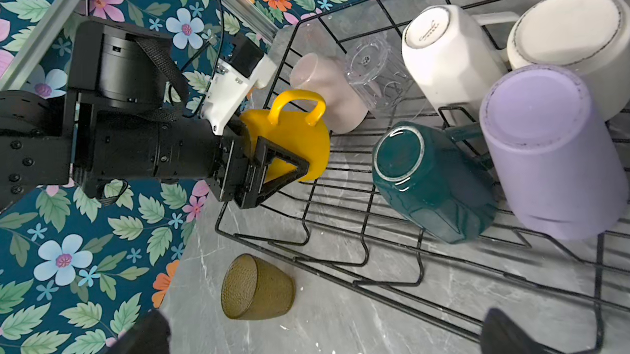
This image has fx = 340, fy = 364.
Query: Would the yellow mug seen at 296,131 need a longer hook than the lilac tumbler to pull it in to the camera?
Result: yes
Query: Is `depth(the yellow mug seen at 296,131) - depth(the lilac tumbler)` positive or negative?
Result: positive
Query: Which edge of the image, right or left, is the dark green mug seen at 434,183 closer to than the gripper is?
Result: right
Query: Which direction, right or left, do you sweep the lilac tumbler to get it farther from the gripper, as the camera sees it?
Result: right
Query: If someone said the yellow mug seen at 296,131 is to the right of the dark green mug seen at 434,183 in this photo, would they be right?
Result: no
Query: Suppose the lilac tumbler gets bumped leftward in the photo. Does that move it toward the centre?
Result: yes
